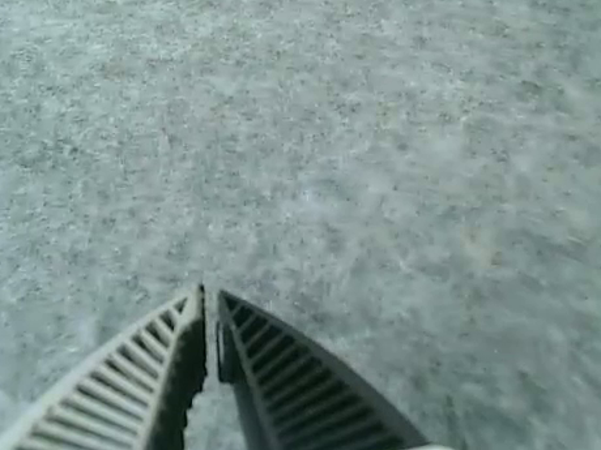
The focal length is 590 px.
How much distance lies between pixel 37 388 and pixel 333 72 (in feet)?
0.47

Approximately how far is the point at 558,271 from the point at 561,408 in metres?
0.04

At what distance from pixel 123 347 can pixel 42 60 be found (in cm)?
14.9

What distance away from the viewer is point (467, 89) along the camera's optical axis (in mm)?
213

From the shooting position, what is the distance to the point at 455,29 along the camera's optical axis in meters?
0.22

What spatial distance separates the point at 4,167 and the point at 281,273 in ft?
0.32

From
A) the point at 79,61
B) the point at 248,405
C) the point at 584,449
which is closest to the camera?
the point at 248,405

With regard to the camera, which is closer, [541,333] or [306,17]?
[541,333]

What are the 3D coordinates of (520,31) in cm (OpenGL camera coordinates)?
(8.3, 7.3, -22.5)

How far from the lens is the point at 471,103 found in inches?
8.30

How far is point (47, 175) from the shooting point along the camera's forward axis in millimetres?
189

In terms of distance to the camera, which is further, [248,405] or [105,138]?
[105,138]

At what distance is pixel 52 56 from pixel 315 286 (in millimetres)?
127

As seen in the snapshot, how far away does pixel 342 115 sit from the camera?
206 millimetres

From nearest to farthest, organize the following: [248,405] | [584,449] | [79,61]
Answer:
[248,405] → [584,449] → [79,61]

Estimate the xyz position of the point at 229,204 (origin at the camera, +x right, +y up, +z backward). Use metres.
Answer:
(-0.023, 0.007, -0.190)

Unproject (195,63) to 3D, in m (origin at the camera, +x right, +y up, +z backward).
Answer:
(-0.038, 0.059, -0.211)

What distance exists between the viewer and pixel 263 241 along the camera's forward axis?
18.5cm

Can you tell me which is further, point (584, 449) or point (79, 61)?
point (79, 61)

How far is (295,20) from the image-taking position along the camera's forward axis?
0.22 m

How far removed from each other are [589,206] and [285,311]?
10.6 centimetres

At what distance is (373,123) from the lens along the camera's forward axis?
8.08 inches

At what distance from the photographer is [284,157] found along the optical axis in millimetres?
198
